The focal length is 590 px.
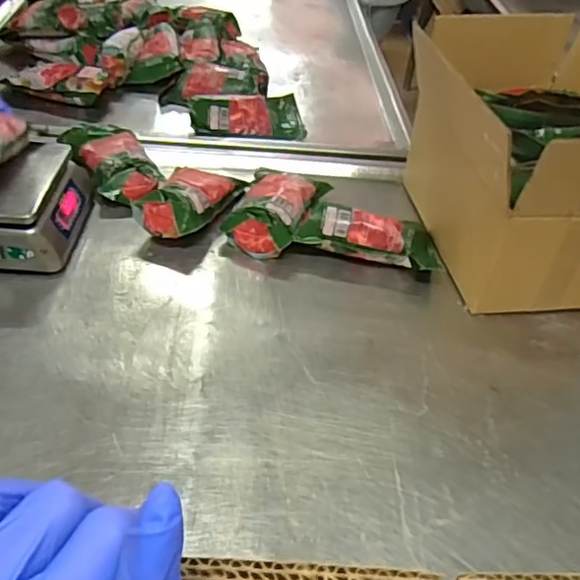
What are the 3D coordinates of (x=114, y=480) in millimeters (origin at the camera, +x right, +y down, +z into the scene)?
(-205, 222, 694)

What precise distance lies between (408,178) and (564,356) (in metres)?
0.463

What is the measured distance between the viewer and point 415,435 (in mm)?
790

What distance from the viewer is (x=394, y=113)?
1467 mm

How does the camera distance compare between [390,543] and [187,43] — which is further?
[187,43]

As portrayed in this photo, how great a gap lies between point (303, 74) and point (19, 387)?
4.042ft

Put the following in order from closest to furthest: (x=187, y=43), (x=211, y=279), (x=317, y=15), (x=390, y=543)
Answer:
(x=390, y=543) → (x=211, y=279) → (x=187, y=43) → (x=317, y=15)

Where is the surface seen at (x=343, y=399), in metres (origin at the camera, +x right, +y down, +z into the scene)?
(0.072, 0.148, 0.810)

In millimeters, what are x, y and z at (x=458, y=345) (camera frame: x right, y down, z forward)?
(261, 85, 925)

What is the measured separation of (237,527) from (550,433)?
0.441 m

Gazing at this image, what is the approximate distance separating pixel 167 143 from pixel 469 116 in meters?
0.677

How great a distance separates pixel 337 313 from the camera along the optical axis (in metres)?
0.942

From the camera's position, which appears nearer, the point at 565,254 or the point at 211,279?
the point at 565,254

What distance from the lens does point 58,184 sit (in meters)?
0.978

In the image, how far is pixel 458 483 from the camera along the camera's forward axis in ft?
2.447

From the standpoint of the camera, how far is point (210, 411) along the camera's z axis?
0.766 meters

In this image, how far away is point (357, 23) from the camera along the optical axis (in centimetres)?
187.0

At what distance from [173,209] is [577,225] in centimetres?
61.6

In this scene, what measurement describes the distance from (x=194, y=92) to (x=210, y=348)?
2.654 ft

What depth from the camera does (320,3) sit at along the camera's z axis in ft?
6.890

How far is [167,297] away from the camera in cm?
93.3

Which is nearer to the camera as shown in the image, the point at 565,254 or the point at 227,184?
the point at 565,254

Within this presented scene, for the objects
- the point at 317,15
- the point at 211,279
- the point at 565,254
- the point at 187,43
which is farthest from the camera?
the point at 317,15
